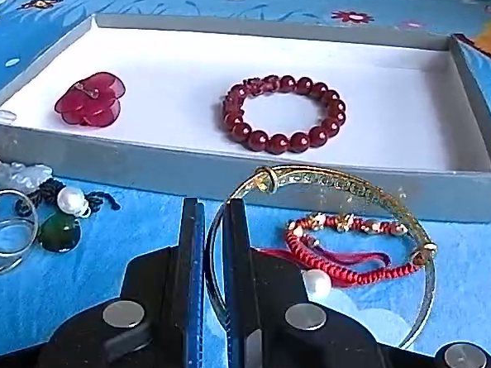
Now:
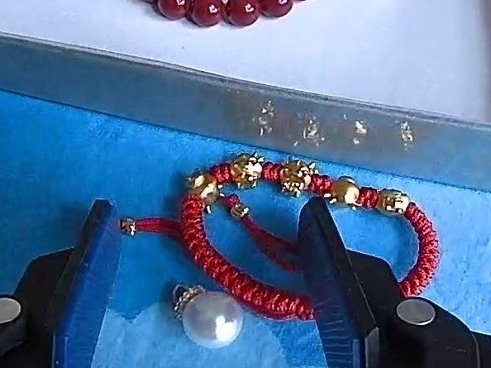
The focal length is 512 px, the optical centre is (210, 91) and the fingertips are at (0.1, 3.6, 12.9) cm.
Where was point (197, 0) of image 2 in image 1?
[272, 138]
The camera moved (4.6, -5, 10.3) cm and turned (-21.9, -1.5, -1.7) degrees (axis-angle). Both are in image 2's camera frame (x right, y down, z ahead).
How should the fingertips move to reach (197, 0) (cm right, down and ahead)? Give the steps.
In image 1: (272, 138)
Lens distortion: small
Without the rotation = (272, 138) rotated by (21.9, 1.5, 1.7) degrees = (290, -60)
Disparity in x = 290 - 197 = 93 px
Pixels from centre = 290 - 210 = 80 px
Depth = (focal length · move right - pixels from centre · move ahead) / disparity = (512 · 4.6 - 80 · 10.3) / 93 = (2355.2 - 824) / 93 = 1531.2 / 93 = 16.5 cm
Right of the camera = (x - centre x) · depth / focal length = (197 - 210) · 16.5 / 512 = -0.4 cm
Down from the camera = (y - centre y) · depth / focal length = (0 - 91) · 16.5 / 512 = -2.9 cm
From the fingertips = (right, down, depth) - fingertips = (-0.4, -2.9, 16.5) - (0.1, 3.6, 12.9) = (-0.5, -6.5, 3.6) cm
Between the fingers? no
